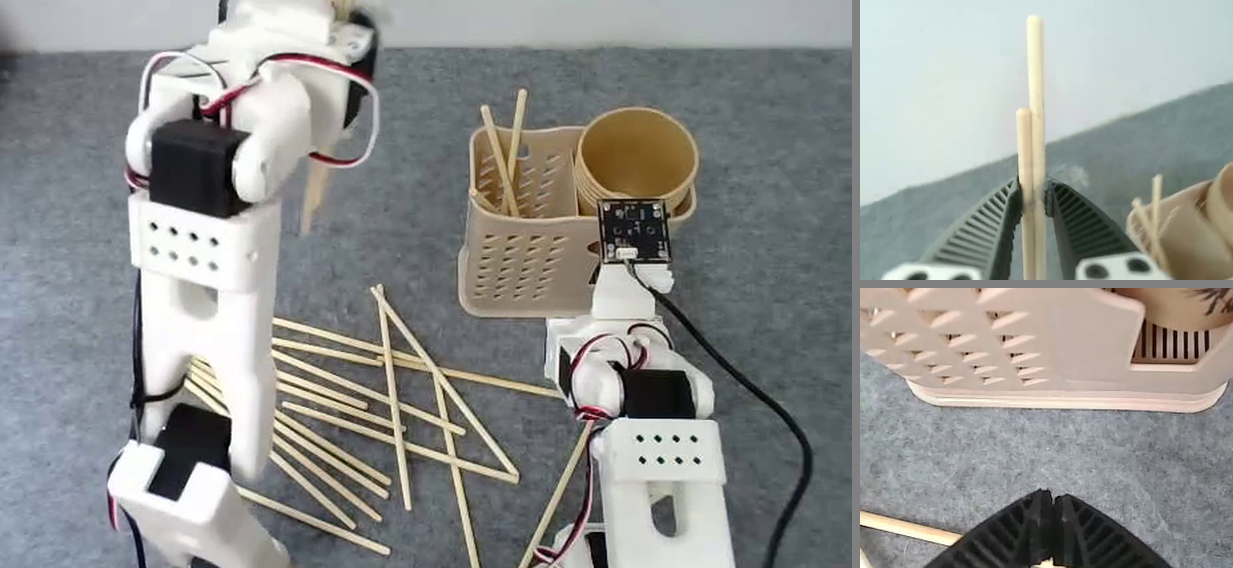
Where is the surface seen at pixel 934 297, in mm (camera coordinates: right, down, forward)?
(-25, -29, 107)

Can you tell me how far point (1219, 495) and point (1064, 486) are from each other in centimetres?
6.7

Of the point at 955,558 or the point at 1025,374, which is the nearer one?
the point at 955,558

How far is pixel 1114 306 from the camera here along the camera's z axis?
10.3cm

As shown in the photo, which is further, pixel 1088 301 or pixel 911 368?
pixel 911 368

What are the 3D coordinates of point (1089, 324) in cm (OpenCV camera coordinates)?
(1.1, -2.6, 11.5)

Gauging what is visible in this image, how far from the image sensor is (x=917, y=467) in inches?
8.21

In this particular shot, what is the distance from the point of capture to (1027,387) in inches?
7.25

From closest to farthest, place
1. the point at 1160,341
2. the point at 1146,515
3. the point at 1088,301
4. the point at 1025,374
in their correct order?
the point at 1088,301 < the point at 1160,341 < the point at 1025,374 < the point at 1146,515

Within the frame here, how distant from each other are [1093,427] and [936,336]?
91mm

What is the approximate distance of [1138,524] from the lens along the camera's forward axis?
0.640 feet

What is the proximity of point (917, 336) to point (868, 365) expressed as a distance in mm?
95

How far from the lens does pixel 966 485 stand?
0.673ft

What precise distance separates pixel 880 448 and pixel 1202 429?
0.141 m

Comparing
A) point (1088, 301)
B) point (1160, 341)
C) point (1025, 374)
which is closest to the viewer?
point (1088, 301)

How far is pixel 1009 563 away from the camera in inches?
3.99

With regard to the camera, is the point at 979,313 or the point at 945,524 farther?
the point at 945,524

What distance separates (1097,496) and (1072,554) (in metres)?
0.084

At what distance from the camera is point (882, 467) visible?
21.0 centimetres

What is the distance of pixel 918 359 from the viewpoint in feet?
0.511

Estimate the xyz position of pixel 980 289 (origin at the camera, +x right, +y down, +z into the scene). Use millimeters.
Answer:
(-14, -30, 103)

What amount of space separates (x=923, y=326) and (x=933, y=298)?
0.020 metres

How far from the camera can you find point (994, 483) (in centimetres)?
20.4
